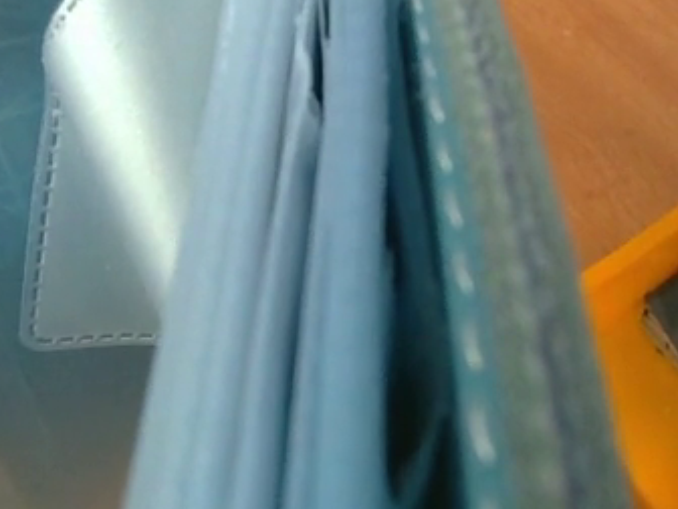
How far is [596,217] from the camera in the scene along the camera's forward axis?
1.617ft

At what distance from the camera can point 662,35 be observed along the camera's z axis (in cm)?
55.3

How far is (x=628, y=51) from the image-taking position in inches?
21.72

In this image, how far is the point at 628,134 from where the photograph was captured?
1.701 feet

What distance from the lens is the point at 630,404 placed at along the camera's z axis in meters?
0.431

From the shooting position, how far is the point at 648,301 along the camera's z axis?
425mm
